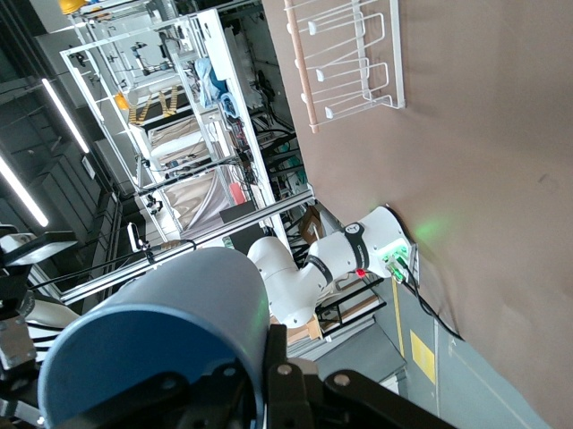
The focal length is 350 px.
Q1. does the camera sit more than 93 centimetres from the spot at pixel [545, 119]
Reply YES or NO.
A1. NO.

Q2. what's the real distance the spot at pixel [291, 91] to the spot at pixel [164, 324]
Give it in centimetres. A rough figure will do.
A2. 131 centimetres.

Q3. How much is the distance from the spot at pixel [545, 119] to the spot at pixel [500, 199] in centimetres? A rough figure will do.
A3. 16 centimetres.

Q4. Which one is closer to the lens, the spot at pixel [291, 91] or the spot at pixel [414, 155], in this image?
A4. The spot at pixel [414, 155].

